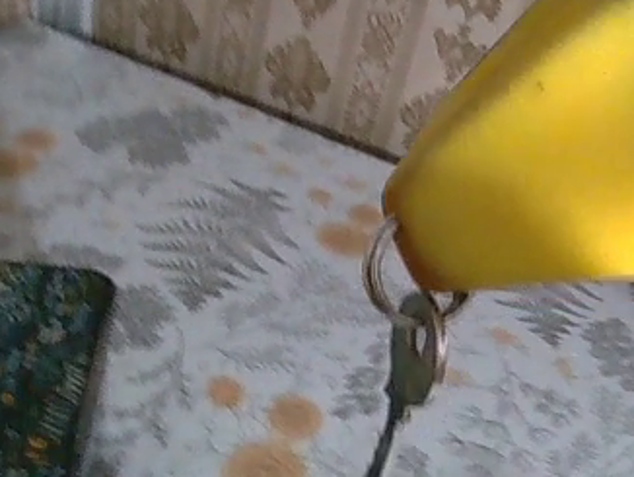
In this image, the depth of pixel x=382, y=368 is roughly 43cm.
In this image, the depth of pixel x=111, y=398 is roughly 38cm.
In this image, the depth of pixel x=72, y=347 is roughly 28cm.
